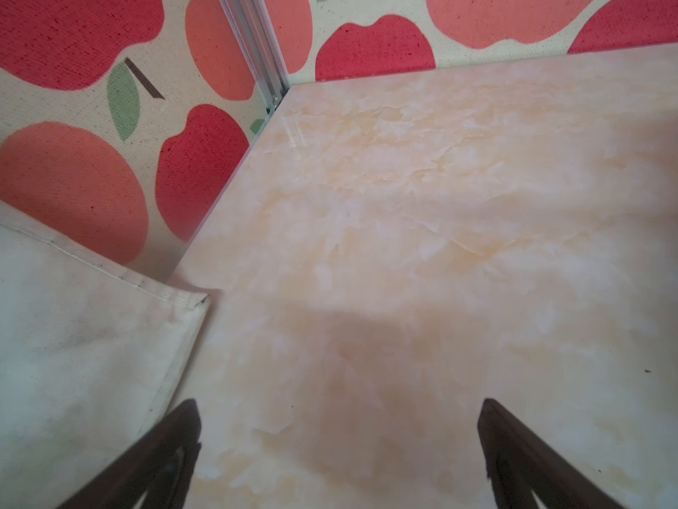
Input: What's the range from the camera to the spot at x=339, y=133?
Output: approximately 0.334 metres
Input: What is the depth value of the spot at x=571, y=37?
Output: approximately 0.322 metres
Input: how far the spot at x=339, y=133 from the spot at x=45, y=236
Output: approximately 0.273 metres
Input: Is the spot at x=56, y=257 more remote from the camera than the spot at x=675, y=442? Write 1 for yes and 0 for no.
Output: 1
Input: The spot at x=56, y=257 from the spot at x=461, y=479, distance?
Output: approximately 0.278 metres
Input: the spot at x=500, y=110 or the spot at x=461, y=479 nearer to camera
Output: the spot at x=461, y=479
